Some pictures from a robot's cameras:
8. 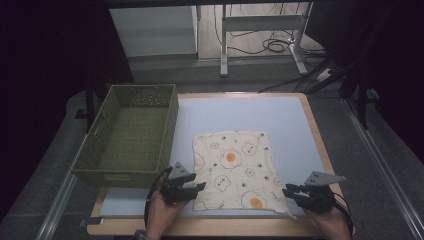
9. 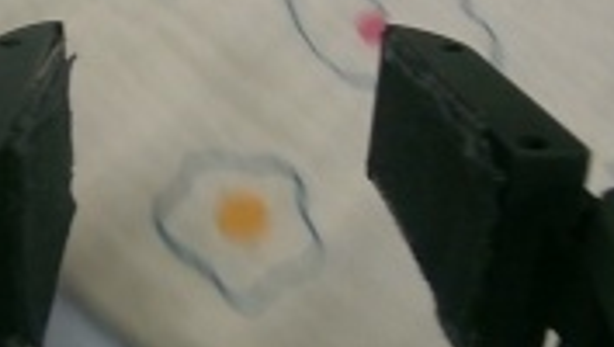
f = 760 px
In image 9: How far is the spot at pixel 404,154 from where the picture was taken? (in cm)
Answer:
About 10.2 cm.
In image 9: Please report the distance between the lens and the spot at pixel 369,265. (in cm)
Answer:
About 14.5 cm.
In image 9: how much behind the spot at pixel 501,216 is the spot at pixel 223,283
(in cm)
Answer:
About 5.2 cm.
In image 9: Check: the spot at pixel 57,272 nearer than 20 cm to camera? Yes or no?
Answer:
Yes.
